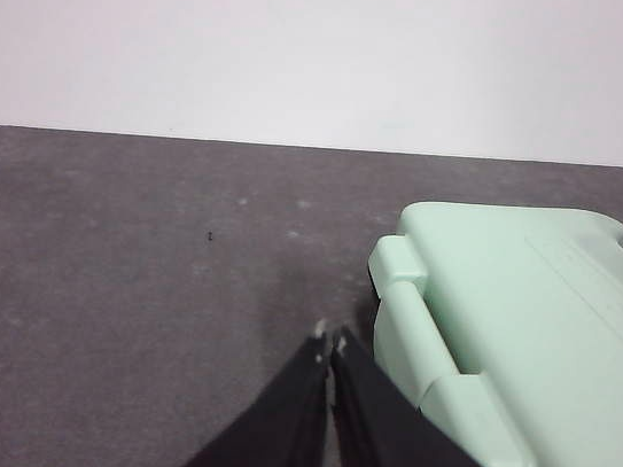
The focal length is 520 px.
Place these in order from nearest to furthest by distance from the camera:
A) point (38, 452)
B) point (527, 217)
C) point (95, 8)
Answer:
point (38, 452), point (527, 217), point (95, 8)

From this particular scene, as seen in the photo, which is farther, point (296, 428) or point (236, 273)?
point (236, 273)

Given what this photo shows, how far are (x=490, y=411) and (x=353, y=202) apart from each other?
0.389 meters

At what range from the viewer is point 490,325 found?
24.0 cm

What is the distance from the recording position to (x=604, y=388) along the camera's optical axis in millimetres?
208

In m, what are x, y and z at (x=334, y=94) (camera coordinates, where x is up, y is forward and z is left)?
(0.191, 0.711, -0.032)

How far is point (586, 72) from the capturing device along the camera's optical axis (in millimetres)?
731

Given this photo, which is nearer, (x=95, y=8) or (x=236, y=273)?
(x=236, y=273)

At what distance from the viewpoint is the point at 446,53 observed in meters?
0.698

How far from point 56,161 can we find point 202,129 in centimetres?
19.1

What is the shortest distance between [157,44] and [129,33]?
34 millimetres

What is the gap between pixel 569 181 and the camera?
0.716 meters

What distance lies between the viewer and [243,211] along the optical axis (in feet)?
1.733

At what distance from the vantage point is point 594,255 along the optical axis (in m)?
0.313

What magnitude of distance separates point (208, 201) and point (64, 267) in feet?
0.549

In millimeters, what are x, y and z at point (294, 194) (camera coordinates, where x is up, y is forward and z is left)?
(44, 580, 19)

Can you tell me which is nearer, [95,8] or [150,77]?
[95,8]

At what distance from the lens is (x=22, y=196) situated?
511 mm

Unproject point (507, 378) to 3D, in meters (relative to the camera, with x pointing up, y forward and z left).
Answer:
(-0.059, 0.213, -0.080)

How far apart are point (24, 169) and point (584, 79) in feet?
2.407

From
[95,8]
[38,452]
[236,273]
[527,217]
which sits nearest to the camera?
[38,452]

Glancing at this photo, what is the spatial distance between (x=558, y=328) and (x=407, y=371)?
7.3cm

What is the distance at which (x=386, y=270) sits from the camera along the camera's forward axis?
0.993ft
